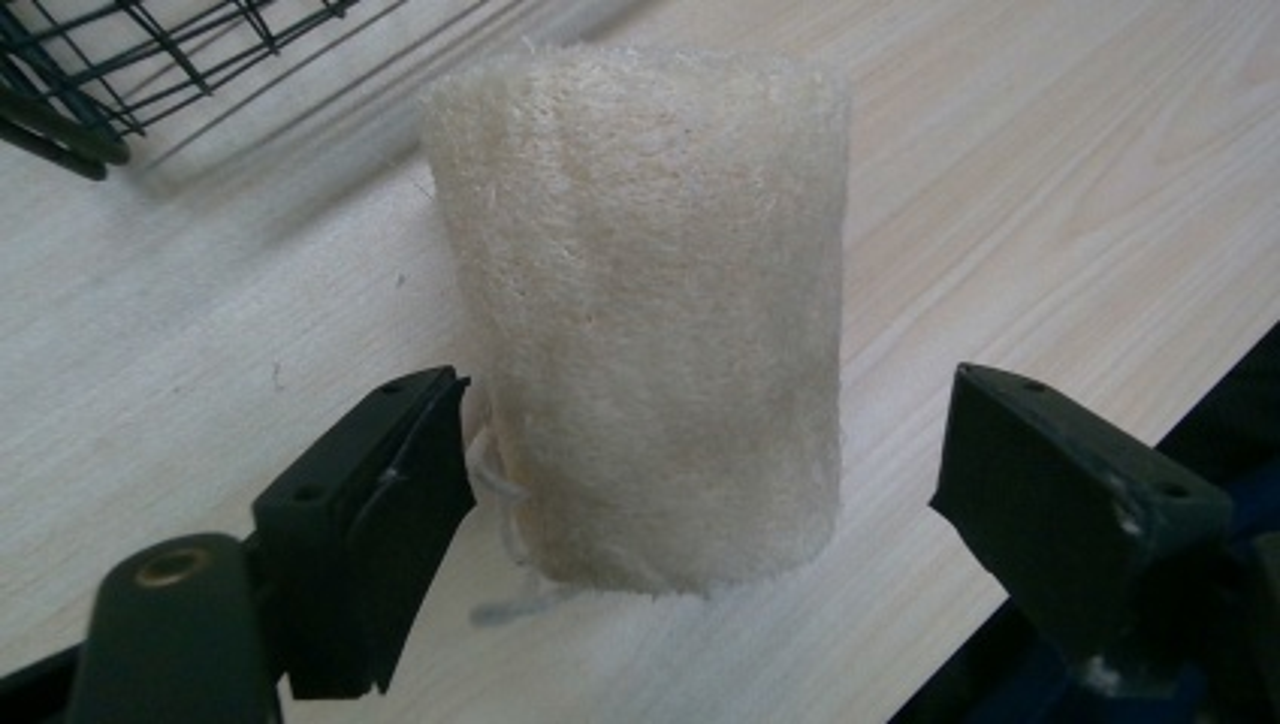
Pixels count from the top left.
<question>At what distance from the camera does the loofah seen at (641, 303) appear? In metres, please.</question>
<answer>0.082</answer>
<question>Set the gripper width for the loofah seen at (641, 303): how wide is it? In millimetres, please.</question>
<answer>53</answer>
